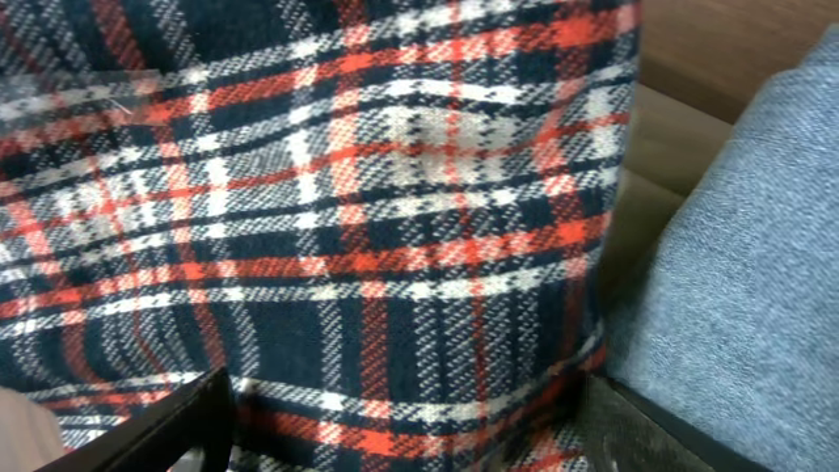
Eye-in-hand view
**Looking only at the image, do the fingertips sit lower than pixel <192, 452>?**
No

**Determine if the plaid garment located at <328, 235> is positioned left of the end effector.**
Yes

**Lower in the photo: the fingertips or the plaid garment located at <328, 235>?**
The fingertips

